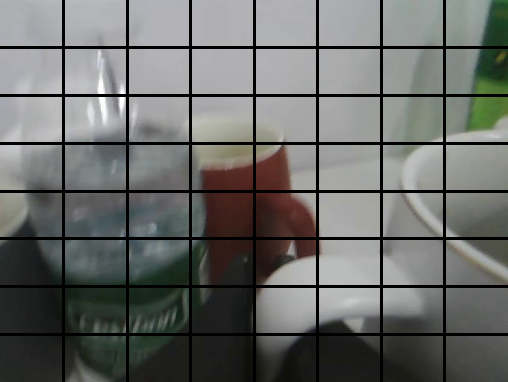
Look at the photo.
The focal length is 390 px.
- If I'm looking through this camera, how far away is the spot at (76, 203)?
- 12.2 cm
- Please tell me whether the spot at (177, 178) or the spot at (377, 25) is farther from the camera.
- The spot at (377, 25)
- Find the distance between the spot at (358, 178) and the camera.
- 35.4 cm
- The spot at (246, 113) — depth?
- 32.9 cm
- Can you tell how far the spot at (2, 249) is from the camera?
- 13.7 cm
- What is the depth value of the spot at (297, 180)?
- 35.1 cm
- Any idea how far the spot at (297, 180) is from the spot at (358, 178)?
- 5.6 cm
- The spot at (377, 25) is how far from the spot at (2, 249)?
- 31.5 cm
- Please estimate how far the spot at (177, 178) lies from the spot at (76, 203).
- 3.2 cm
